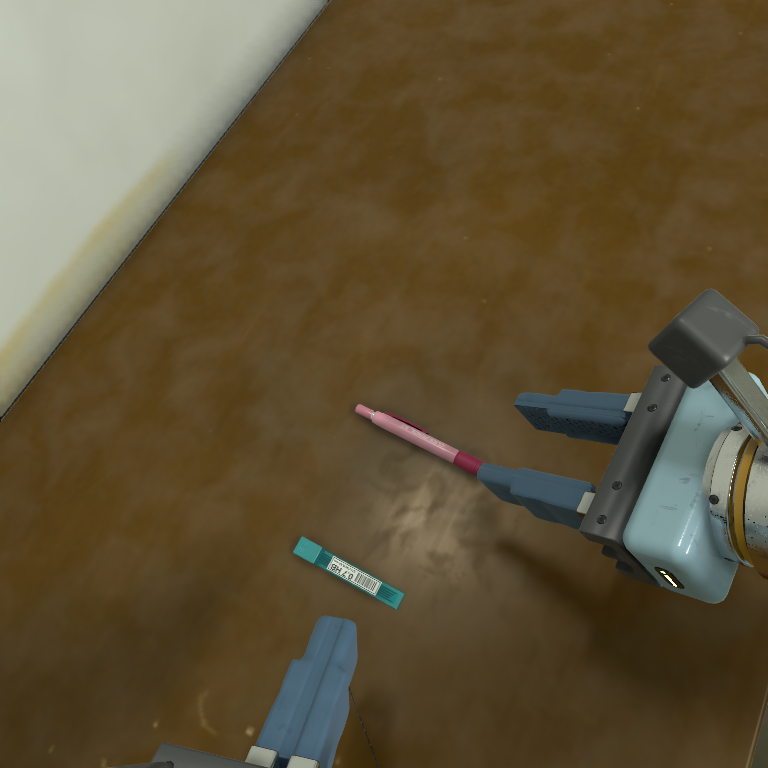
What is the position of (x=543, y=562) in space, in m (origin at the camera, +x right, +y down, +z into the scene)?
(0.108, 0.120, 0.426)

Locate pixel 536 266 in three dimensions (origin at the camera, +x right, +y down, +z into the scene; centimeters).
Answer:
(12.8, -9.9, 52.9)

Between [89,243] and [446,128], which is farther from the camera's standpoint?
[446,128]

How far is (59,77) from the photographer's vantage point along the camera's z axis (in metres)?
0.486

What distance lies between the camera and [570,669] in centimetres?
39.6

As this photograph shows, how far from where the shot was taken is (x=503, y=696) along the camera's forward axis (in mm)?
394

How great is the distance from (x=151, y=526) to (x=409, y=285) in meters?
0.282

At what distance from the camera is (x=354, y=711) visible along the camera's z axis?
403mm

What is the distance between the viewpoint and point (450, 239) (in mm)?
554

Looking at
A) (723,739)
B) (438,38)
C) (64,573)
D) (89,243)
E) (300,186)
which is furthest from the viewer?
(438,38)

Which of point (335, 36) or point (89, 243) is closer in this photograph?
point (89, 243)

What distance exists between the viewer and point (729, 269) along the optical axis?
50.2 cm

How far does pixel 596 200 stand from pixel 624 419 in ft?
0.968

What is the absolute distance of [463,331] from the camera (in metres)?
0.512

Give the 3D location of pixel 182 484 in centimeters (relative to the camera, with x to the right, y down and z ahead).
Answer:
(-15.6, 7.8, 48.8)

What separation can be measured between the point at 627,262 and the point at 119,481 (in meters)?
0.445

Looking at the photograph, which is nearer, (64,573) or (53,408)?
(64,573)

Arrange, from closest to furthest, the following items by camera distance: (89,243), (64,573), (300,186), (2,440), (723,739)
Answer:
(723,739)
(64,573)
(2,440)
(89,243)
(300,186)

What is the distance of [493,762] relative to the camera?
380 mm

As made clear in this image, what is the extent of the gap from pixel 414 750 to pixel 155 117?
55.9 centimetres

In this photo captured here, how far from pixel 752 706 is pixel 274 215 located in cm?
52.4

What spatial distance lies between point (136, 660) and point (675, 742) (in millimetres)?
349

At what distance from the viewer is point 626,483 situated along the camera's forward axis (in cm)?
28.5
